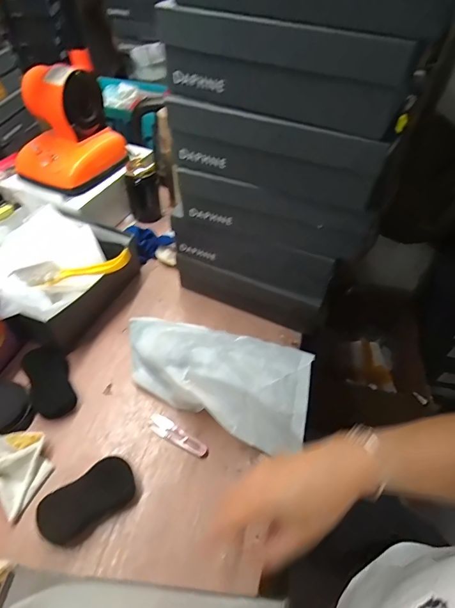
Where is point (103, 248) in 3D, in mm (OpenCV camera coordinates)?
(-250, -112, 733)

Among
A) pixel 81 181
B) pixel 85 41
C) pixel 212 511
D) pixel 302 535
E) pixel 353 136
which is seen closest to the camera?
pixel 302 535

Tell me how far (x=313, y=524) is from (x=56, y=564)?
35.2cm

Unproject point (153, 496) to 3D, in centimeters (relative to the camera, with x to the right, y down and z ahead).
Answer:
(-10.4, 26.9, 51.0)

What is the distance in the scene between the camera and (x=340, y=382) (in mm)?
956

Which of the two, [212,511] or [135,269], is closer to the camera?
[212,511]

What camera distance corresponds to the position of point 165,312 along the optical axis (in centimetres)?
76.5

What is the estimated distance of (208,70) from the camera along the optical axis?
45.4 cm

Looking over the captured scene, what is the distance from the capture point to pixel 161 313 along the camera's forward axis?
764mm

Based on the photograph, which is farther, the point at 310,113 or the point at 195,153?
the point at 195,153

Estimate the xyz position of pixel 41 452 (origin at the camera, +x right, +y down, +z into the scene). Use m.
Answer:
(-0.275, 0.218, 0.538)

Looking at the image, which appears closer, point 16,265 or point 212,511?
point 212,511

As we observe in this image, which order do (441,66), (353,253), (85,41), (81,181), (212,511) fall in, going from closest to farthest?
(212,511), (353,253), (441,66), (81,181), (85,41)

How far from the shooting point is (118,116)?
3.394ft

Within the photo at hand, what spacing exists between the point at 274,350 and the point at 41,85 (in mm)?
681

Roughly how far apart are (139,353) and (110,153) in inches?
19.42

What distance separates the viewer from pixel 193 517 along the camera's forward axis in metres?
0.486

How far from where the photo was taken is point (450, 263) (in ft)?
3.266

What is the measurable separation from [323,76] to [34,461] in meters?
0.611

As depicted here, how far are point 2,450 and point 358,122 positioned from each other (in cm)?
62.4

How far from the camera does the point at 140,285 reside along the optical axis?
79.2 cm

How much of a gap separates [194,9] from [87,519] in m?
0.635

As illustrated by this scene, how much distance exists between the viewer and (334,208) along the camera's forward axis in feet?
1.634
